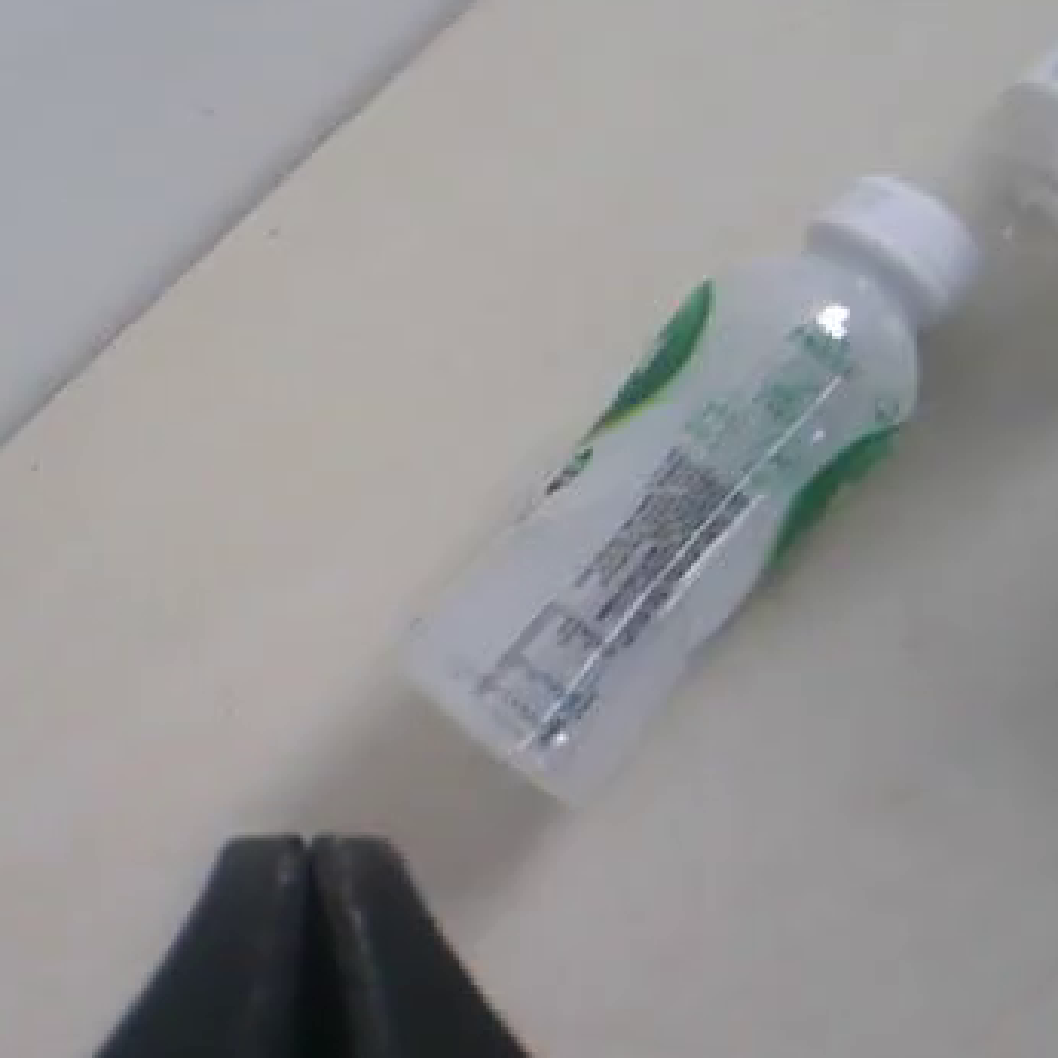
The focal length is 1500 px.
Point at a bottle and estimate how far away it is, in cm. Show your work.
Pixel: (772, 389)
Opposite edges: (478, 736), (935, 200)
Apparent span = sqrt((935 - 478)^2 + (736 - 200)^2) = 704 px
Actual span: about 17.1 cm
Distance from the camera = focal length * actual span / apparent span = 1500 * 17.1 / 704 = 36.4 cm
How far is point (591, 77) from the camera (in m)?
0.472
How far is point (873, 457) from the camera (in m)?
0.369
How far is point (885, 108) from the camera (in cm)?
43.1
